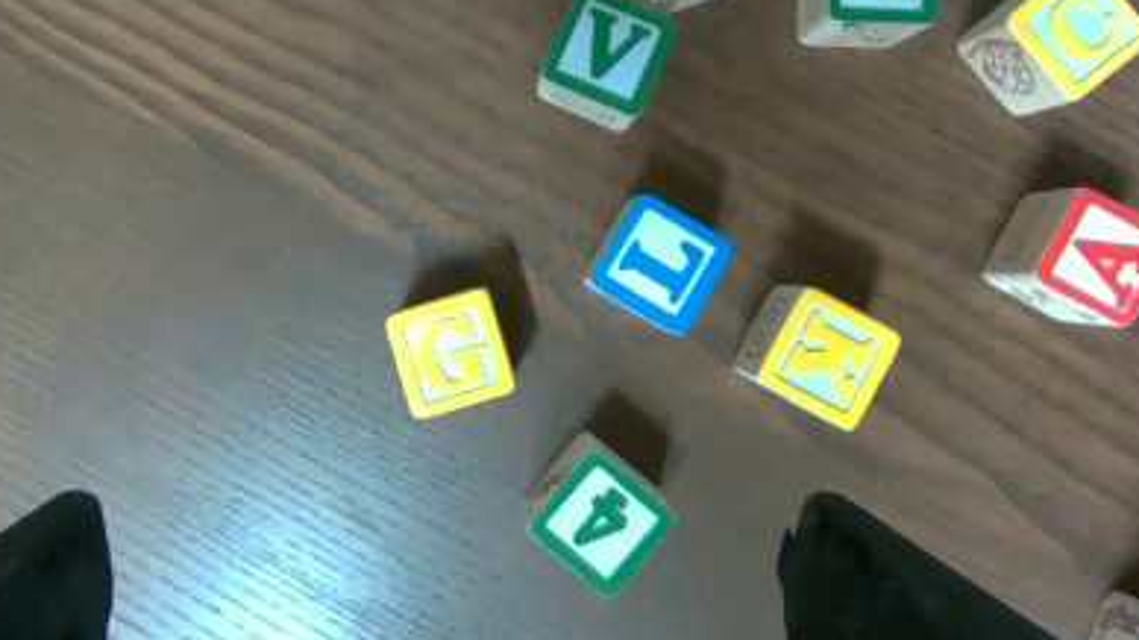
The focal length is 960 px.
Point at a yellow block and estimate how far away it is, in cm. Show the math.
Location: (447, 339)
Edges: (435, 300), (467, 407)
Size in the image = sqrt((467 - 435)^2 + (407 - 300)^2) = 112 px
Actual size ≈ 3.1 cm
Depth = focal length * actual size / size in the image = 960 * 3.1 / 112 = 26.6 cm
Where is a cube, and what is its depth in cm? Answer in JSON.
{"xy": [1061, 33], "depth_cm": 26.1}
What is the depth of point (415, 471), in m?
0.296
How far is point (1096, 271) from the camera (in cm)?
25.8
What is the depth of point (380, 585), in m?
0.295
